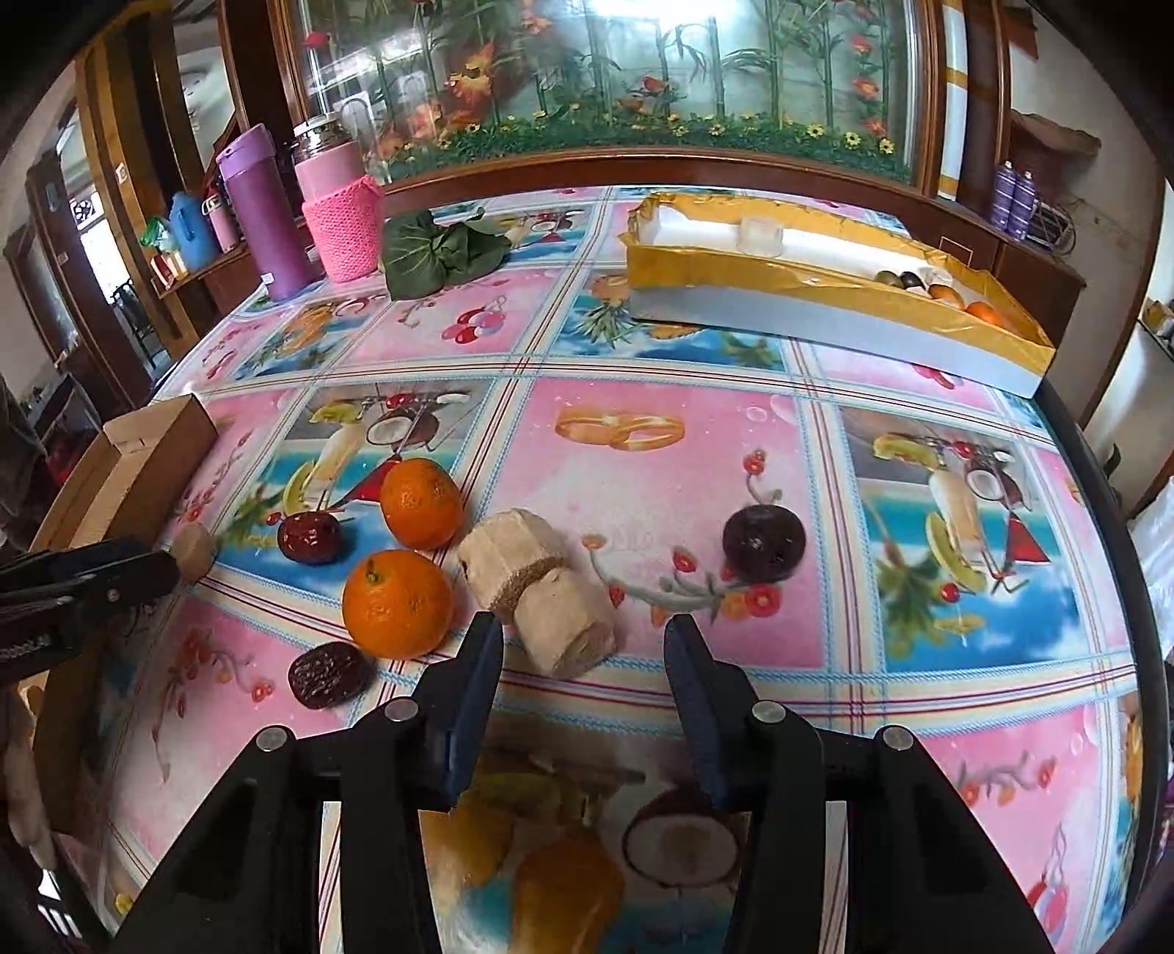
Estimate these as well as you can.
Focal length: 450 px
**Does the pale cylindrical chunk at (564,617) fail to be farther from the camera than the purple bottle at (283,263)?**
yes

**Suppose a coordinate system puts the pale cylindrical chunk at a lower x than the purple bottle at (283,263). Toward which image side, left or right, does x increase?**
left

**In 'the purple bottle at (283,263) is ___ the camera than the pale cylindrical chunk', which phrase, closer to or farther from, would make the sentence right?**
farther from

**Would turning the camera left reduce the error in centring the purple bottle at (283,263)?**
yes

